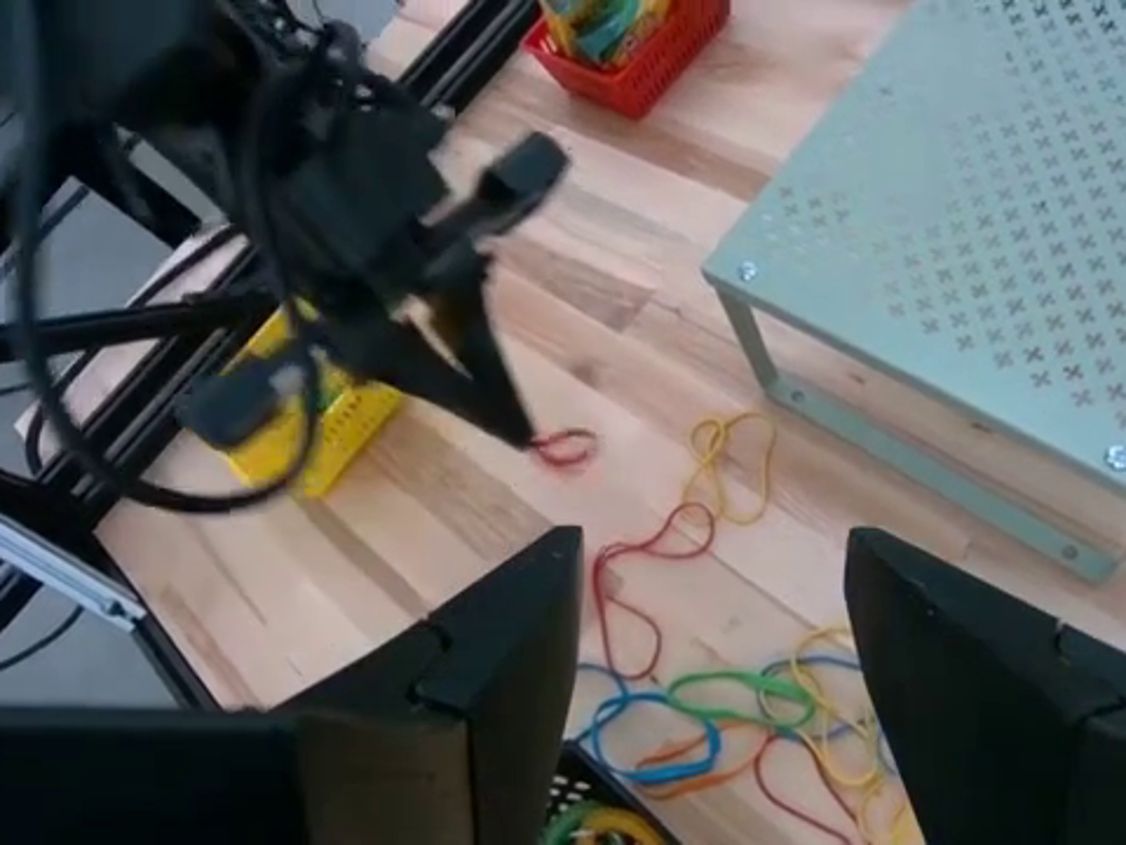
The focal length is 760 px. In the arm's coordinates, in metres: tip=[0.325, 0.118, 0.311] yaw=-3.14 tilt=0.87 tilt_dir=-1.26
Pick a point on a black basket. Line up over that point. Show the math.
Black basket: at (582, 782)
Spot straight below the gripper: (877, 729)
Gap right in the picture ≈ -0.143 m
Gap up in the picture ≈ -0.026 m
Picture right, in the arm's axes = (cos(yaw), sin(yaw)) = (cos(-3.14), sin(-3.14)) = (-1.000, -0.002)
Picture up, in the arm's axes = (-sin(yaw), cos(yaw)) = (0.002, -1.000)
Move = gap right · picture right + gap up · picture up = -0.143 · (-1.000, -0.002) + (-0.026) · (0.002, -1.000) = (0.143, 0.026) m
Target = tip + move = (0.325, 0.118) + (0.143, 0.026) = (0.468, 0.144) m
Length of the move = √(0.143² + 0.026²) = 0.145 m
Lined up already (within 0.02 m)? 0.145 ≥ 0.02, so no
